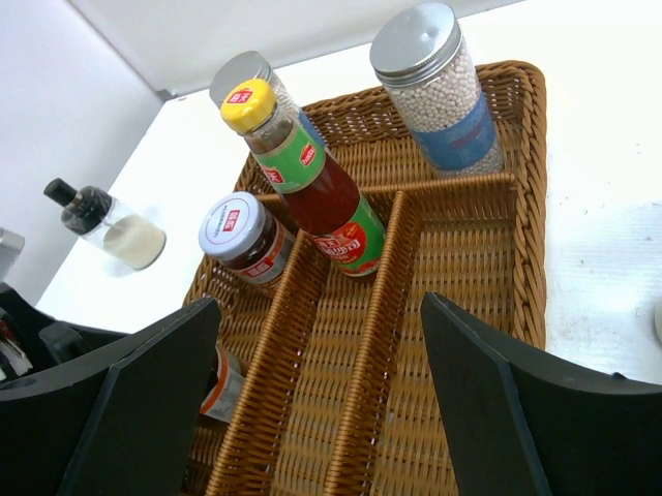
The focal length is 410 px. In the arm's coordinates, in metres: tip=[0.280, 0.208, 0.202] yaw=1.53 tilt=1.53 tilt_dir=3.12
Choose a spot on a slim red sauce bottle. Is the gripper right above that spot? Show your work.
Slim red sauce bottle: at (321, 196)
Where the gripper would land: (447, 421)
Gap right in the picture ≈ -0.031 m
Gap up in the picture ≈ 0.119 m
Picture right, in the arm's axes = (cos(yaw), sin(yaw)) = (cos(1.53), sin(1.53)) = (0.041, 0.999)
Picture up, in the arm's axes = (-sin(yaw), cos(yaw)) = (-0.999, 0.041)
Move = gap right * picture right + gap up * picture up = -0.031 * (0.041, 0.999) + 0.119 * (-0.999, 0.041) = (-0.120, -0.026) m
Target = tip + move = (0.280, 0.208) + (-0.120, -0.026) = (0.160, 0.182) m
Length of the move = sqrt((-0.120)^2 + (-0.026)^2) = 0.123 m
Lined up (within 0.02 m)? 0.123 >= 0.02, so no
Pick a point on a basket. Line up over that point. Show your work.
Basket: at (465, 269)
Where the gripper would land: (447, 421)
Gap right in the picture ≈ 0.037 m
Gap up in the picture ≈ 0.109 m
Picture right, in the arm's axes = (cos(yaw), sin(yaw)) = (cos(1.53), sin(1.53)) = (0.041, 0.999)
Picture up, in the arm's axes = (-sin(yaw), cos(yaw)) = (-0.999, 0.041)
Move = gap right * picture right + gap up * picture up = 0.037 * (0.041, 0.999) + 0.109 * (-0.999, 0.041) = (-0.107, 0.041) m
Target = tip + move = (0.280, 0.208) + (-0.107, 0.041) = (0.173, 0.249) m
Length of the move = sqrt((-0.107)^2 + 0.041^2) = 0.115 m
Lined up to begin with (within 0.02 m)? 0.115 >= 0.02, so no
